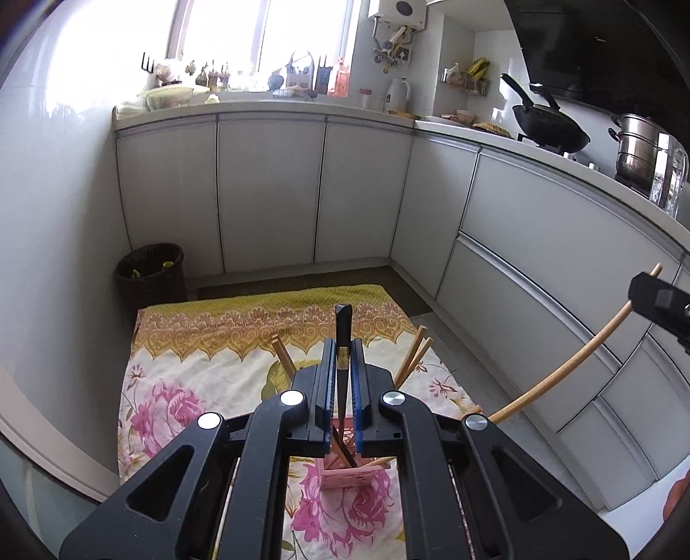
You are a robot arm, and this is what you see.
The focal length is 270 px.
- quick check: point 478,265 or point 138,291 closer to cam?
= point 138,291
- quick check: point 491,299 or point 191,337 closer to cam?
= point 191,337
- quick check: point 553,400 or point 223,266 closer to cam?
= point 553,400
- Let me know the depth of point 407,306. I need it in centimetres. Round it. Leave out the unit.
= 118
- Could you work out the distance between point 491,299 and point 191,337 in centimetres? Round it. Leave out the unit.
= 88
